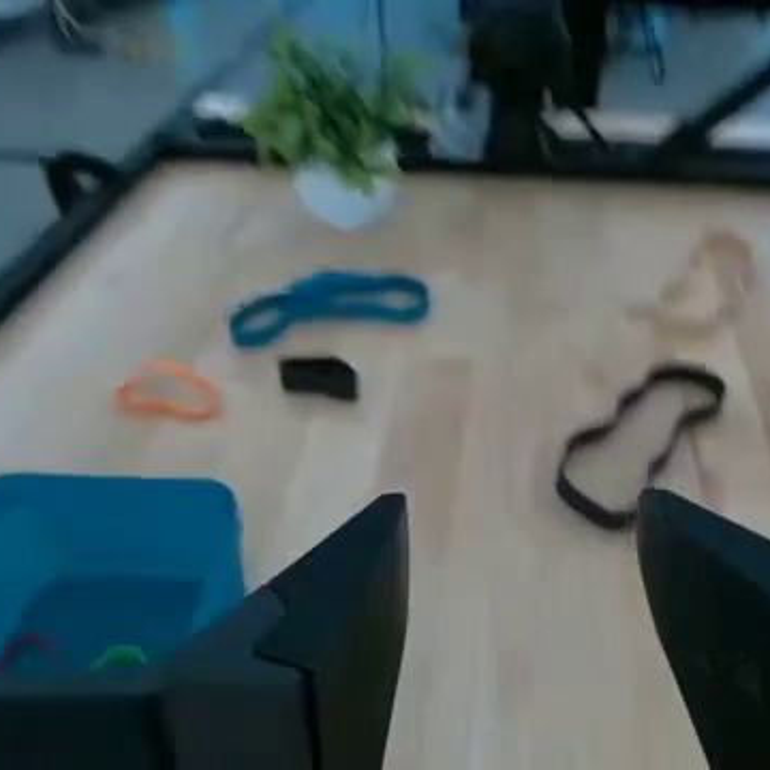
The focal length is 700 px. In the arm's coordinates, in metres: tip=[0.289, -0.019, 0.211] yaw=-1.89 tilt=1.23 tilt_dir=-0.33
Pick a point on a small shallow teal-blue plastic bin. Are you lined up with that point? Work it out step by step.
Small shallow teal-blue plastic bin: pixel (80, 563)
Going straight down, the gripper lands: below the image
Error right in the image ≈ -0.191 m
Error up in the image ≈ 0.138 m
Image right, in the arm's axes = (cos(yaw), sin(yaw)) = (cos(-1.89), sin(-1.89)) = (-0.314, -0.949)
Image up, in the arm's axes = (-sin(yaw), cos(yaw)) = (0.949, -0.314)
Move = error right × image right + error up × image up = -0.191 × (-0.314, -0.949) + 0.138 × (0.949, -0.314) = (0.191, 0.138) m
Goal = tip + move = (0.289, -0.019) + (0.191, 0.138) = (0.480, 0.119) m
Distance to move = √(0.191² + 0.138²) = 0.236 m
Lined up (within 0.02 m)? 0.236 ≥ 0.02, so no
